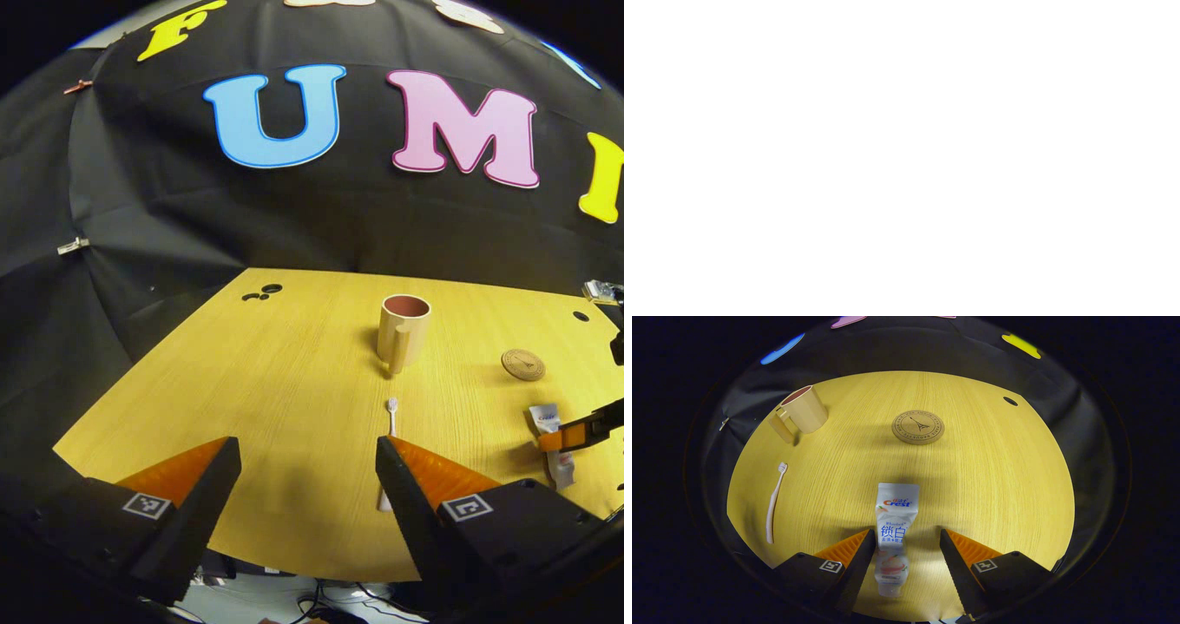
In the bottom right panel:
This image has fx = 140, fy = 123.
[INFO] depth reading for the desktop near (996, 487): 17.7 cm
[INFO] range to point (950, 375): 36.5 cm
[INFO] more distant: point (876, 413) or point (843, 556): point (876, 413)
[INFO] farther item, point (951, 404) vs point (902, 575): point (951, 404)
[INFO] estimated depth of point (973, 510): 16.2 cm
